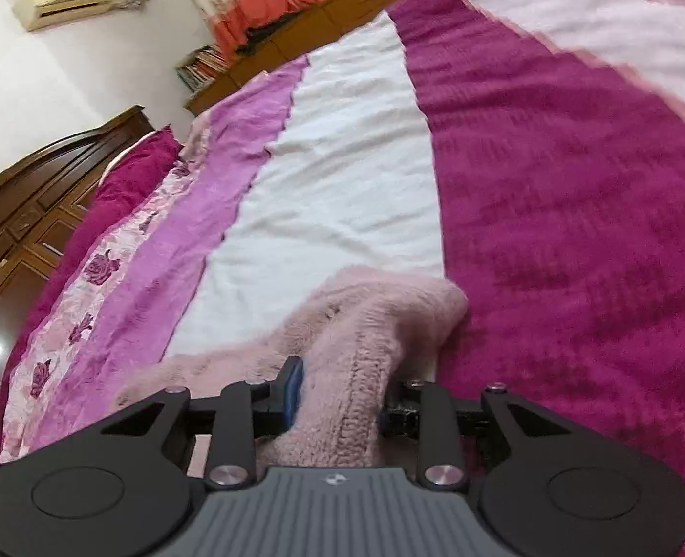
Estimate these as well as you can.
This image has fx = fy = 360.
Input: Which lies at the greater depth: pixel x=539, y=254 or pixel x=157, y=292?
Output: pixel x=157, y=292
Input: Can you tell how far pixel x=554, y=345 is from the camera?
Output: 0.127 meters
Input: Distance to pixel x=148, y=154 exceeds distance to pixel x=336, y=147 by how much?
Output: 0.798 meters
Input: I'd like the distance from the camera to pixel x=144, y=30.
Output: 2.009 meters
